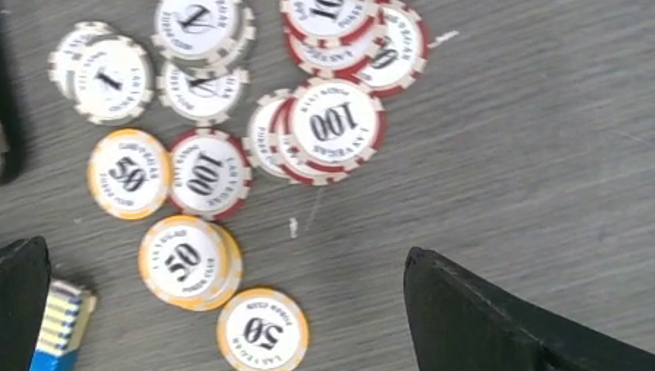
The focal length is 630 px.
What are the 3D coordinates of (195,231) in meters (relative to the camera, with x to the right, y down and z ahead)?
(-0.058, 0.020, 0.268)

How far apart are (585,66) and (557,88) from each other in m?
0.013

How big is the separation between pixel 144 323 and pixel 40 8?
15.2 cm

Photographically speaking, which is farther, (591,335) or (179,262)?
(179,262)

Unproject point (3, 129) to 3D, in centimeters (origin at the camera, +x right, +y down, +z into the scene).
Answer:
(-15.1, -2.6, 27.6)

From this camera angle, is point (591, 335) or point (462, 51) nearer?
point (591, 335)

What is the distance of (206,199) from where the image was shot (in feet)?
0.886

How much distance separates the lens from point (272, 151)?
0.868ft

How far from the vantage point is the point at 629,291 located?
0.265m

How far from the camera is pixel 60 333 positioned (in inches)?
10.18

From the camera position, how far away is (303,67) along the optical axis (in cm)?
25.6

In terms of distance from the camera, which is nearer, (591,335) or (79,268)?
(591,335)

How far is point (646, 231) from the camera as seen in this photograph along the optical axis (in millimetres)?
263

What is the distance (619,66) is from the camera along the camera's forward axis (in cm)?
26.0

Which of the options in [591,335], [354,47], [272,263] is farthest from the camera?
[272,263]

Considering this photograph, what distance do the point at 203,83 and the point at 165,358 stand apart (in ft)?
0.410

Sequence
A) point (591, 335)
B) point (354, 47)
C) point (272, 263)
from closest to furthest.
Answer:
point (591, 335)
point (354, 47)
point (272, 263)

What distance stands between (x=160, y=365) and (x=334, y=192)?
0.369 feet

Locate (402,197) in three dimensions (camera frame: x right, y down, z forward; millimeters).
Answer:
(30, 5, 268)

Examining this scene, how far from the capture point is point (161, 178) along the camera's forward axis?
0.878 ft

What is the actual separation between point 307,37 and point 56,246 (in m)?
0.149

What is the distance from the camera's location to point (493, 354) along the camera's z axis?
0.341 feet

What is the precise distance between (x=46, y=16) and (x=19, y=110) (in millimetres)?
45
